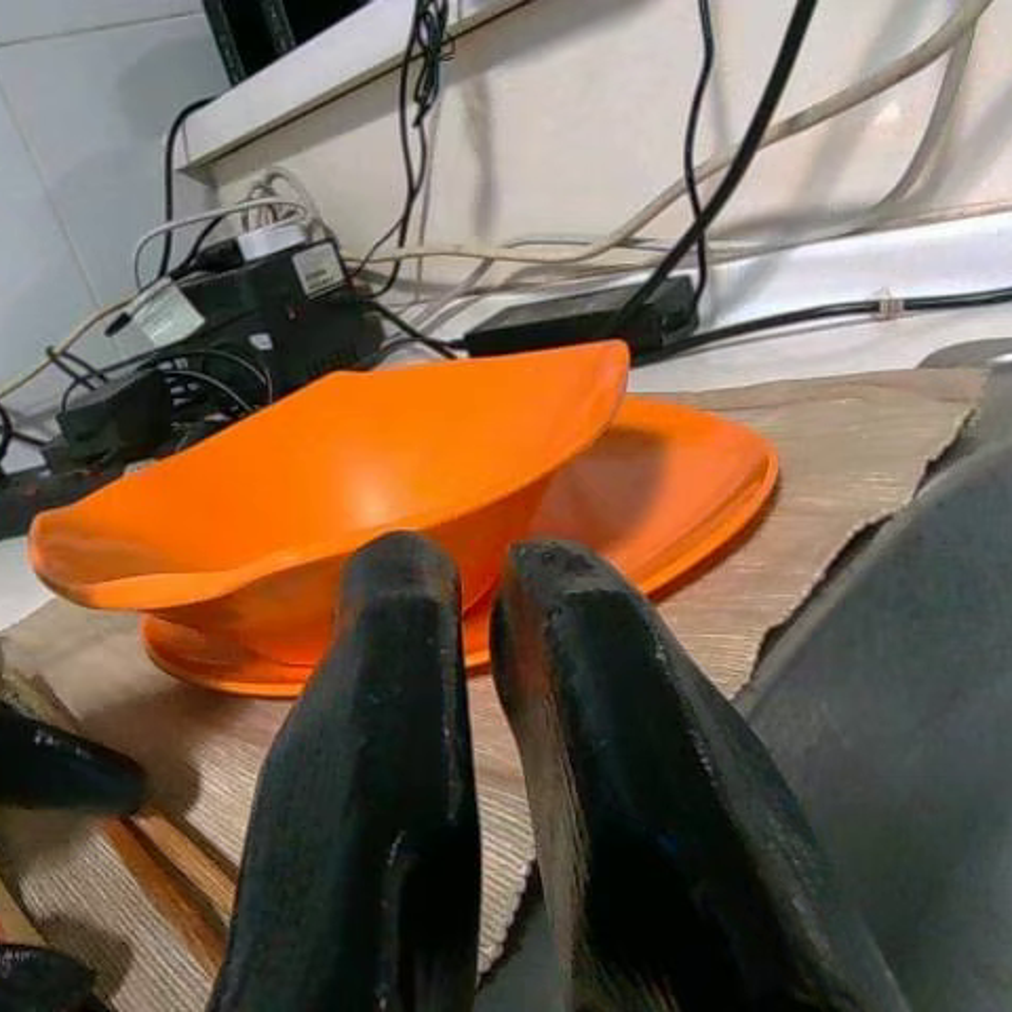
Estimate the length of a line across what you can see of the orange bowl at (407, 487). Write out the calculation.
Actual size ≈ 14.5 cm
Endpoints: (87, 604), (614, 412)
Size in pixels = √((614 − 87)² + (604 − 412)²) = 561 px
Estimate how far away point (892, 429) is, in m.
0.273
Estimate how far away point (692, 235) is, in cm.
40.7
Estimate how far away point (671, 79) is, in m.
0.437
